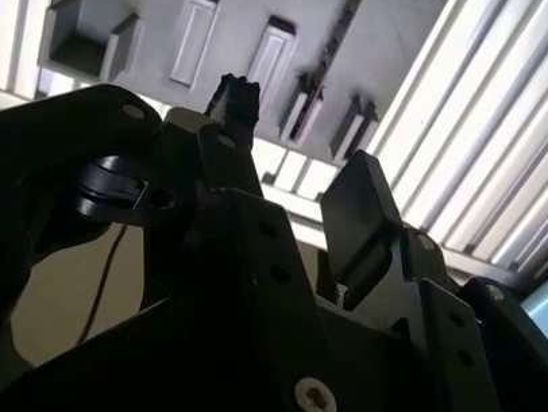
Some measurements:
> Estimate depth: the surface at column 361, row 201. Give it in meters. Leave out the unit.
0.136
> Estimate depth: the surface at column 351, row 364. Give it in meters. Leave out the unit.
0.082
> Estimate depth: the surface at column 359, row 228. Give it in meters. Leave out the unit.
0.130
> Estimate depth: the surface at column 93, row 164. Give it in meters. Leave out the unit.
0.093
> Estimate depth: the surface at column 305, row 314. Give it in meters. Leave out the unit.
0.076
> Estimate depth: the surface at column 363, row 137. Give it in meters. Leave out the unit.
0.321
